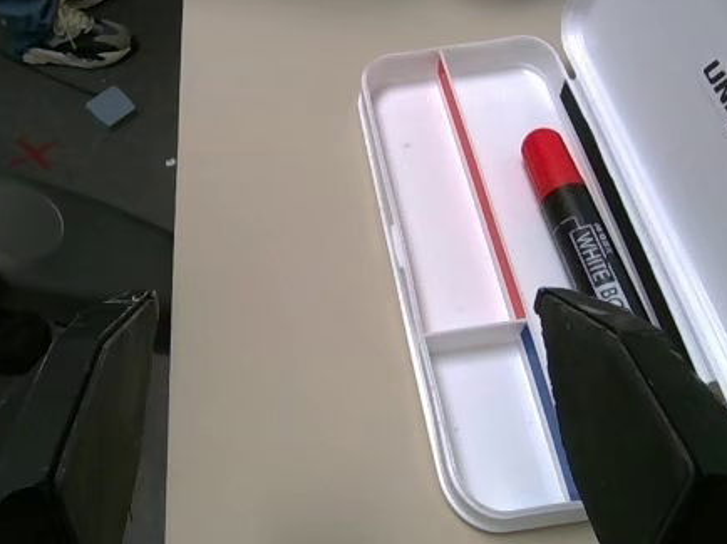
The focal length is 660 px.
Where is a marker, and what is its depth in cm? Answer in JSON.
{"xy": [595, 266], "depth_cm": 22.7}
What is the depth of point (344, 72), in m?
0.304
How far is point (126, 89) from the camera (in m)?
1.353
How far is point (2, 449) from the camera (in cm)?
7.9
